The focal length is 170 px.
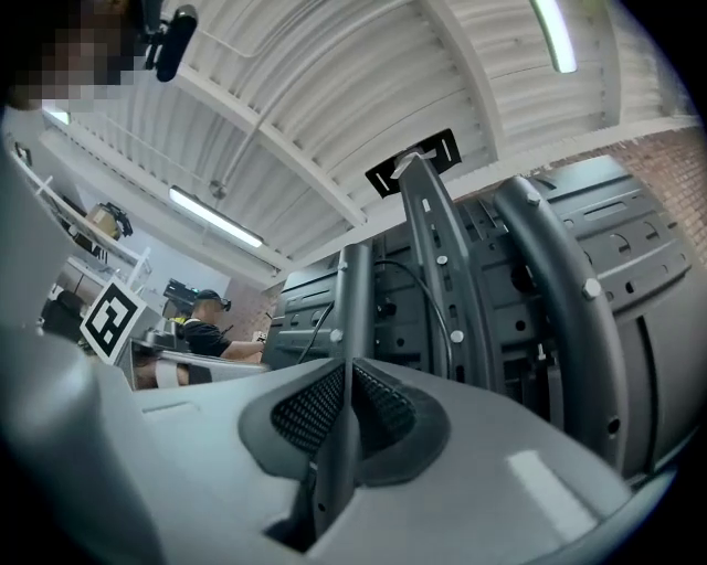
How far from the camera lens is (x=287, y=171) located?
1383 millimetres

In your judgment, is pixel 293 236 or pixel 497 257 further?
pixel 293 236

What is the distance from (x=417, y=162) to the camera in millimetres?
298

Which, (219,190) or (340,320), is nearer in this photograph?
(340,320)

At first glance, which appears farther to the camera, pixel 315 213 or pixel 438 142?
pixel 315 213

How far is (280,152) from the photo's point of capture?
1084 millimetres

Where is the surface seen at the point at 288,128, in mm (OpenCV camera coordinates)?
(-526, -1247, 1059)

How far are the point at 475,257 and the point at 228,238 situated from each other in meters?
2.984

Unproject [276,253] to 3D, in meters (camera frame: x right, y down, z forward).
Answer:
(-1.211, -0.402, 2.531)

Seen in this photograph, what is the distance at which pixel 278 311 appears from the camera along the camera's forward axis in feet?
1.865

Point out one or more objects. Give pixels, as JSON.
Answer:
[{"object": "cable", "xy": [440, 316]}]

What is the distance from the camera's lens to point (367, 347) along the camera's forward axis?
6.49 inches

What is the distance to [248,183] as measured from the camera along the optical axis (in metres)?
1.468

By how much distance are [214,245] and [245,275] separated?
2.240ft

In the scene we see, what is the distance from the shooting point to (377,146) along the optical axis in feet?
3.897

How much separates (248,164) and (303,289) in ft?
5.306

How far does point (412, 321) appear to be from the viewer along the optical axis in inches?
7.10

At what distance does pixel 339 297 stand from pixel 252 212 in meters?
2.183
